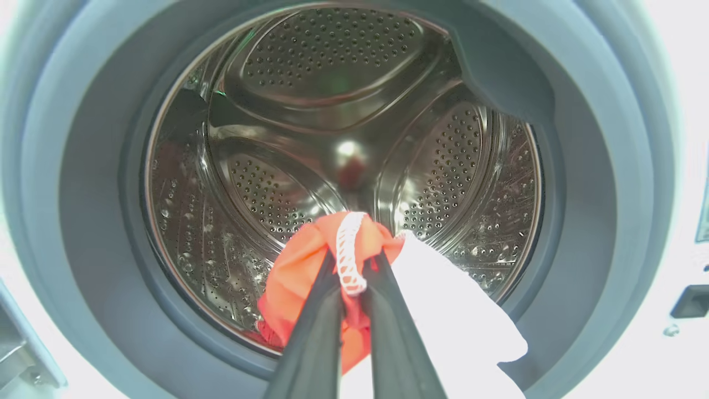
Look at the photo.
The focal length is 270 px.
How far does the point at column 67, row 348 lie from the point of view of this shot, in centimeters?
Maybe 18.2 cm.
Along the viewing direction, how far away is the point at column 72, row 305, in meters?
0.167 m from the camera.
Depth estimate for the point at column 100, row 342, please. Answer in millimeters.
Roughly 183 mm from the viewpoint.
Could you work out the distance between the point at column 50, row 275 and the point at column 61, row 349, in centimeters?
6.9 cm or so.
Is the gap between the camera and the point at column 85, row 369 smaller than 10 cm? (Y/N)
N
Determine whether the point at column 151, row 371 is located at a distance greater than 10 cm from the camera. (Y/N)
Y
